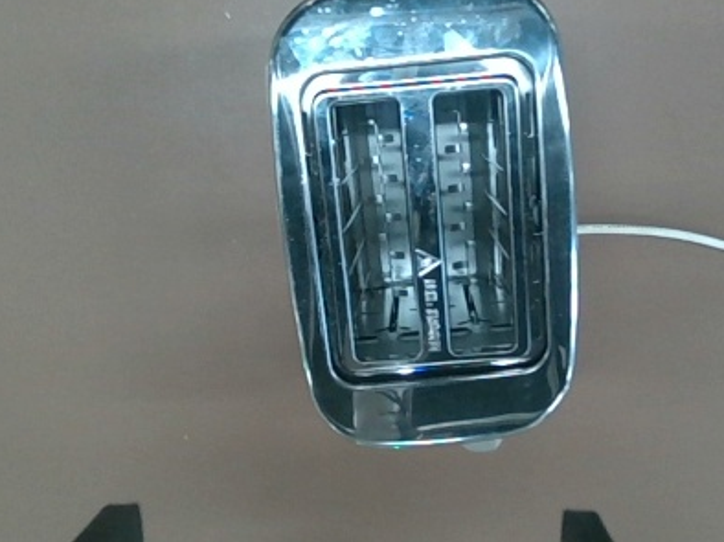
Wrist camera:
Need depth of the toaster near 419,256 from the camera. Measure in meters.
0.38 m.
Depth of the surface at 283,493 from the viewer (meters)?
0.61 m.
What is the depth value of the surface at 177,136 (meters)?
0.55 m.
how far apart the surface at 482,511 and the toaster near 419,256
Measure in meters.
0.32 m.
